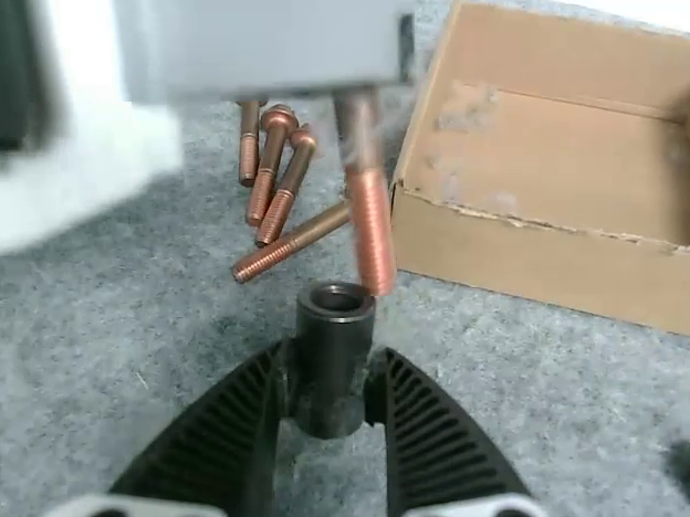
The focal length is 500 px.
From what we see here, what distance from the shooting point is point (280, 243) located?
0.222m

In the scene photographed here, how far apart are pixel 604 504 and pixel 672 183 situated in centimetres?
17.4

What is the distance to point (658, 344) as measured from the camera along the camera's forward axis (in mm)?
202

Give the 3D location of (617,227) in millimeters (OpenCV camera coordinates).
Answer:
(132, -15, 239)

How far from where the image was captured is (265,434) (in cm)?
10.0

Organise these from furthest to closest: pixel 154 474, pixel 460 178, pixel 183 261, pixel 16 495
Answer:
1. pixel 460 178
2. pixel 183 261
3. pixel 16 495
4. pixel 154 474

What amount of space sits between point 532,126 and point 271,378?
0.781ft

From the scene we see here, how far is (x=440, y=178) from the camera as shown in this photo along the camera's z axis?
0.258 meters

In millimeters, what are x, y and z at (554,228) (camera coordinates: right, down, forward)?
(73, -11, 172)

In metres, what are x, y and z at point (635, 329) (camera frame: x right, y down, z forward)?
(0.121, 0.030, 0.206)

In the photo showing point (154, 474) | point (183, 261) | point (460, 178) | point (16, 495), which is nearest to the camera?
point (154, 474)

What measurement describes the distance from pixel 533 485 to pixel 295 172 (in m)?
0.169

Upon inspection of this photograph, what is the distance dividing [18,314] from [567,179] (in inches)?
10.37

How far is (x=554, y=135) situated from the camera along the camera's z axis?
11.07 inches

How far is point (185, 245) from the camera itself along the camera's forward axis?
23.0 centimetres

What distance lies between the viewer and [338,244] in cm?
23.2

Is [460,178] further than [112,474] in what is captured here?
Yes

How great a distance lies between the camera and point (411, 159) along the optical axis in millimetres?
197

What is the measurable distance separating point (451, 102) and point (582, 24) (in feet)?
0.253

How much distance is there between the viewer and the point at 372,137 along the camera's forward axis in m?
0.106

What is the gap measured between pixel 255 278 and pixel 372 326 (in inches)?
4.59

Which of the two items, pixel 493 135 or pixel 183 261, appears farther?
pixel 493 135
